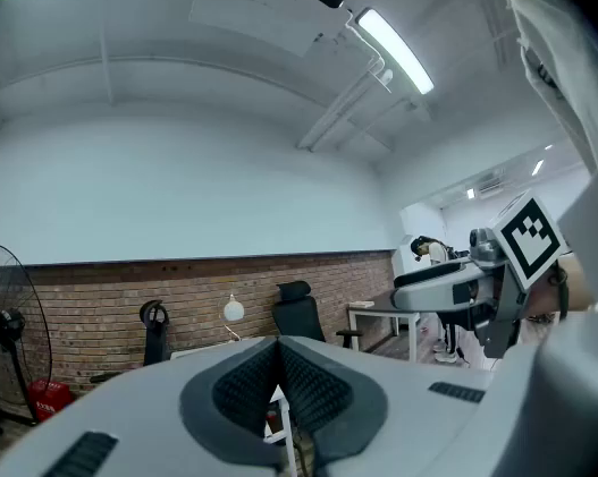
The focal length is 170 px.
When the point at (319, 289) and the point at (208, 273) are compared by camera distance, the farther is the point at (319, 289).
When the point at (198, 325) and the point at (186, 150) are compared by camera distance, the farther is the point at (186, 150).
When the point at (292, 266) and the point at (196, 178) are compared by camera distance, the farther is the point at (292, 266).
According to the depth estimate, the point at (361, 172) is 2.73 m from the camera.
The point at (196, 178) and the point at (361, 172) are 2.46 m apart.
